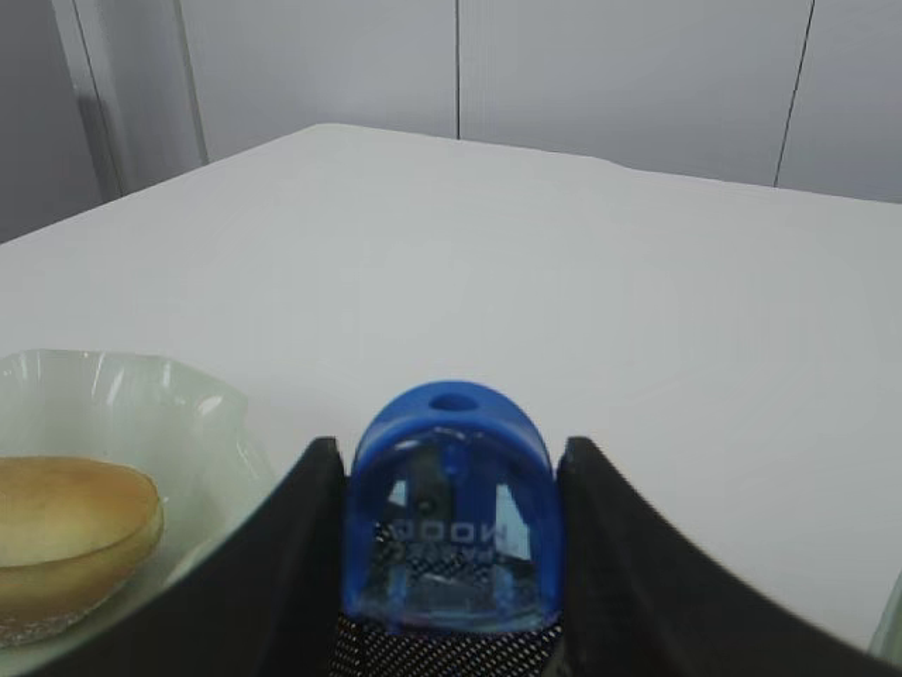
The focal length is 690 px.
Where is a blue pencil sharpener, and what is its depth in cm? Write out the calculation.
Location: (455, 532)
Edges: (451, 630), (459, 382)
Size in pixels = √((459 − 451)² + (630 − 382)²) = 248 px
Actual size ≈ 3.8 cm
Distance = focal length × actual size / size in pixels = 690 × 3.8 / 248 = 10.6 cm
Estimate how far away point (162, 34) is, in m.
1.12
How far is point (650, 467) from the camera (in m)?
0.36
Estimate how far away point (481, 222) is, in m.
0.65
